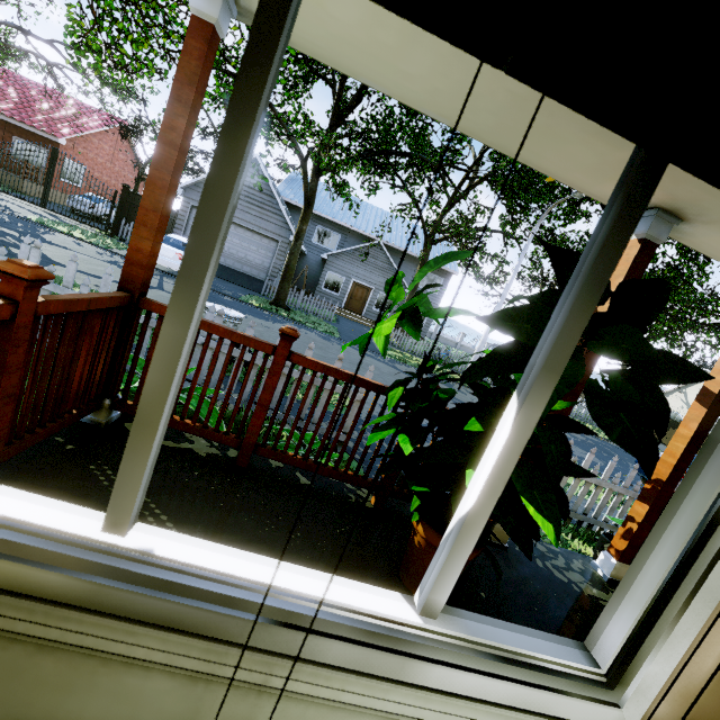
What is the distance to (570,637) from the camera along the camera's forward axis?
2271 mm

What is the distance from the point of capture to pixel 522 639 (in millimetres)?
923

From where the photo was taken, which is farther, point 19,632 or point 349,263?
point 349,263

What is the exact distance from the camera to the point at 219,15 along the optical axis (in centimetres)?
206

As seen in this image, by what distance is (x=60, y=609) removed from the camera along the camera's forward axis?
71 centimetres

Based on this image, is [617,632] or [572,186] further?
[572,186]

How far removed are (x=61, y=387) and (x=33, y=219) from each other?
1762 cm

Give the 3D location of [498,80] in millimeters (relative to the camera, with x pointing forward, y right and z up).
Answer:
(1898, 733, 1474)

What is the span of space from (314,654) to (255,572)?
223 millimetres

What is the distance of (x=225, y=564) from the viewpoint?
796 millimetres

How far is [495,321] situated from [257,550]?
5.61 ft

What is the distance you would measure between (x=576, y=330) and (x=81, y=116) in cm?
3371

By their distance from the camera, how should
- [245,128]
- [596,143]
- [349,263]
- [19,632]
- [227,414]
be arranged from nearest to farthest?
1. [245,128]
2. [19,632]
3. [596,143]
4. [227,414]
5. [349,263]

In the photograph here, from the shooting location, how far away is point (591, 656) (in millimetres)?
960

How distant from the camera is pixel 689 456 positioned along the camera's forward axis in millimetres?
2957

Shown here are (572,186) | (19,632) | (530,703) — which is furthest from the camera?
(572,186)

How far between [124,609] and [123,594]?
0.04 m

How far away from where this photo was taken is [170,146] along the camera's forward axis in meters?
2.18

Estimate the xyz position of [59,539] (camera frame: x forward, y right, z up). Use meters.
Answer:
(0.73, -0.61, -0.36)

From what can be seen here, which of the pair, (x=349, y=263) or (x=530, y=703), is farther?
(x=349, y=263)

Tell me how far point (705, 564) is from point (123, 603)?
51.6 inches

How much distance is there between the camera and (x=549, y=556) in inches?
124

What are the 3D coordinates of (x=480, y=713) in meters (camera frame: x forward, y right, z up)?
(0.87, 0.29, -0.85)
